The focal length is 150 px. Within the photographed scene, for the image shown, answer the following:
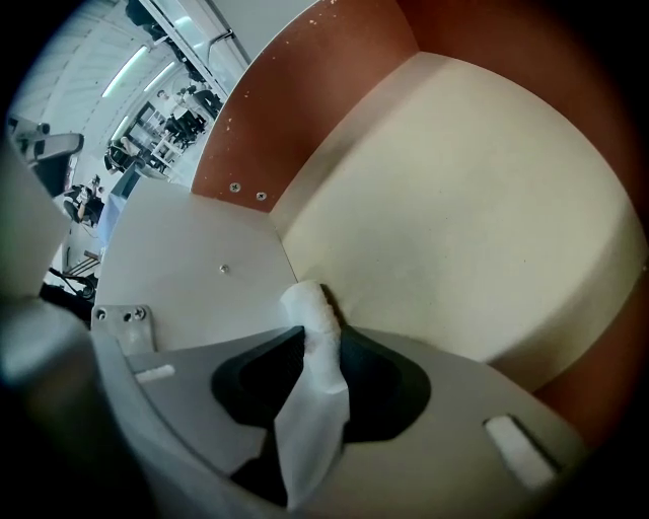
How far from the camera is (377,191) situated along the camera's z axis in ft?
0.35

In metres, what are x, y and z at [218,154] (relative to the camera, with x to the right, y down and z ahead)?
(-0.098, -0.091, 0.108)

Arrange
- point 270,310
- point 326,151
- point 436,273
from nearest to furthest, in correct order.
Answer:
point 436,273 < point 270,310 < point 326,151

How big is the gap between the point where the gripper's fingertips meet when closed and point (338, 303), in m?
0.03

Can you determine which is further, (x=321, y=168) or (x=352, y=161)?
(x=321, y=168)

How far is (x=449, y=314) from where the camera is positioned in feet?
0.24

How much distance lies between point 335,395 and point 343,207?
144 mm

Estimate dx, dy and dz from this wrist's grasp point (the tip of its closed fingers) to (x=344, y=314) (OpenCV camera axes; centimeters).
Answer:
(2.2, -0.4, 1.2)

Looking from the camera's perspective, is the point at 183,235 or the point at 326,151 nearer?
the point at 183,235

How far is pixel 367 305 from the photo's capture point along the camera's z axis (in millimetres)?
107

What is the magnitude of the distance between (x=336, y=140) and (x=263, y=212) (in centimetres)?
12.3

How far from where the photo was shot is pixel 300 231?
6.14 inches

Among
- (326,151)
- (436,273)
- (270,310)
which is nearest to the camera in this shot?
(436,273)

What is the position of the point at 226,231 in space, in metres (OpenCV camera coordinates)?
(-0.093, -0.021, 0.129)

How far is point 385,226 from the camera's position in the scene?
0.10 metres

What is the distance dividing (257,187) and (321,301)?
14.1 centimetres

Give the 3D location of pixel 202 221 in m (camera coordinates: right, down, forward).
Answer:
(-0.111, -0.029, 0.115)

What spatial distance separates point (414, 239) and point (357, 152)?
9.0cm

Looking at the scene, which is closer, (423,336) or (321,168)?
(423,336)

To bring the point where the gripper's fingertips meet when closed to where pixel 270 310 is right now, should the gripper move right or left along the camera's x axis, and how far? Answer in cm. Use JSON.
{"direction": "left", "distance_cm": 3.6}

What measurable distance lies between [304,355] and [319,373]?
21 mm

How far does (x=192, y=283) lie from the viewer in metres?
0.08

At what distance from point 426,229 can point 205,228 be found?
171mm

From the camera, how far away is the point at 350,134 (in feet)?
0.41

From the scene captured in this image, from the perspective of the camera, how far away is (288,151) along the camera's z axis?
14.0 cm

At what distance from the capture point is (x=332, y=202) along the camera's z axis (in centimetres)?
13.3

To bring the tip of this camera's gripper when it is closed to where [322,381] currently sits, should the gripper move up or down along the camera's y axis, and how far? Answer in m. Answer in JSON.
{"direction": "down", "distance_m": 0.032}
